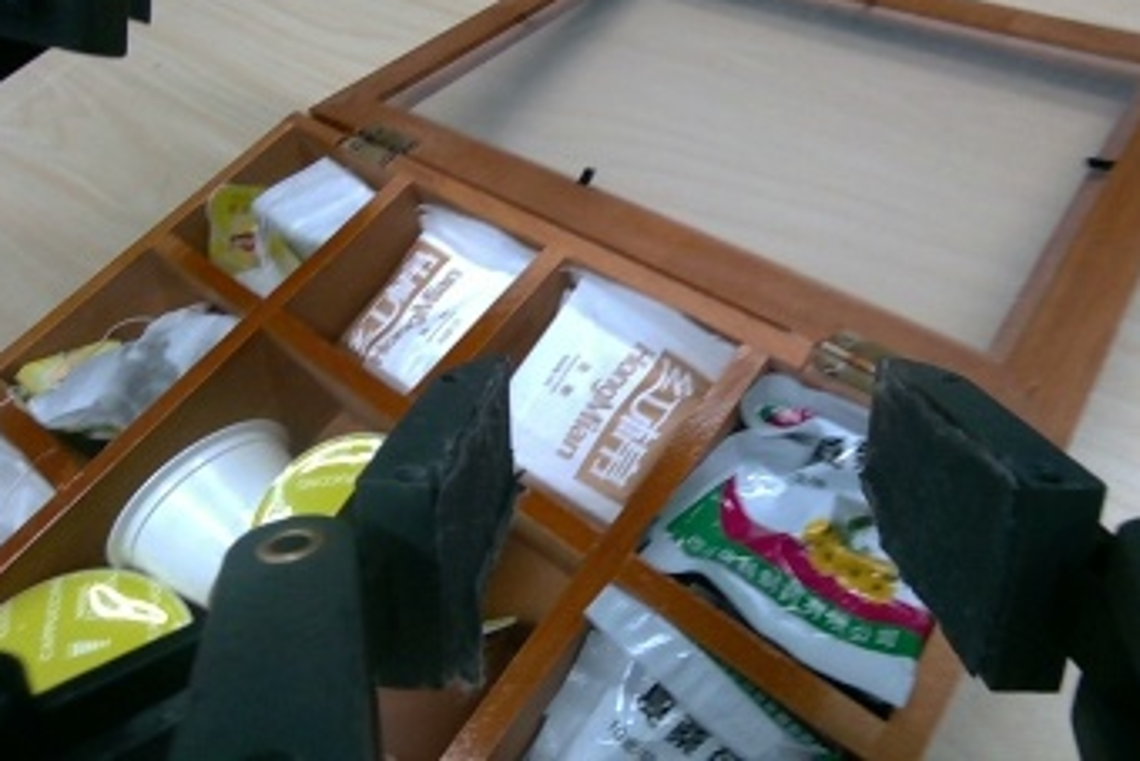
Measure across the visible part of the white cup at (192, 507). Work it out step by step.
Physical size ≈ 4.3 cm
Opposite edges: (154, 574), (242, 423)
Size in the image = √((242 − 154)² + (574 − 423)²) = 175 px
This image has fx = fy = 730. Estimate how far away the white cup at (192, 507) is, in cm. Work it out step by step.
Depth = focal length × physical size / size in the image = 730 × 4.3 / 175 = 17.9 cm
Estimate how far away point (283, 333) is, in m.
0.202
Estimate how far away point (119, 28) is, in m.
0.203
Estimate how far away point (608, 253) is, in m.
0.196
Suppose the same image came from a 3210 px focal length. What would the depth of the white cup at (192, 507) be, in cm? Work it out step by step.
Depth = focal length × physical size / size in the image = 3210 × 4.3 / 175 = 78.9 cm
